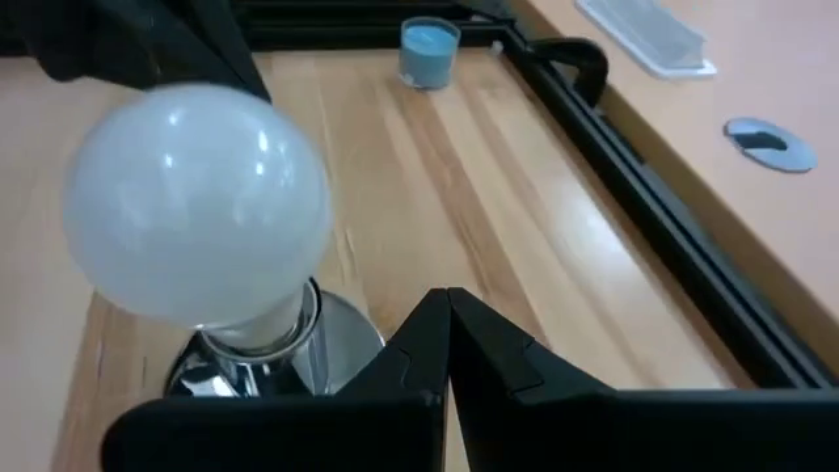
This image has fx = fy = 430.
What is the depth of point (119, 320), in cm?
21.1
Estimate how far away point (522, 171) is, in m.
0.321
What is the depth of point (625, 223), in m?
0.298
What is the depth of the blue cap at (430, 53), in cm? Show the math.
Real size ~ 4.7 cm
Endpoints: (400, 52), (455, 55)
Apparent size = sqrt((455 - 400)**2 + (55 - 52)**2) = 55 px
Distance from the camera = focal length * real size / apparent size = 430 * 4.7 / 55 = 36.7 cm
